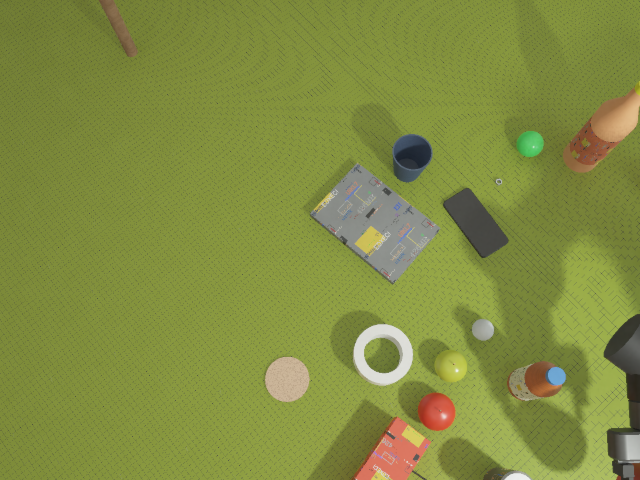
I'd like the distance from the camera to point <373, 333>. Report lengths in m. around 1.22 m
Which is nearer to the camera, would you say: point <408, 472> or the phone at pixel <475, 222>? point <408, 472>
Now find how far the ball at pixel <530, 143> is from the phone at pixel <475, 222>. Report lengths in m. around 0.21 m
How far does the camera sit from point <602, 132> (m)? around 1.21 m
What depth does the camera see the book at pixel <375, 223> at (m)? around 1.32 m
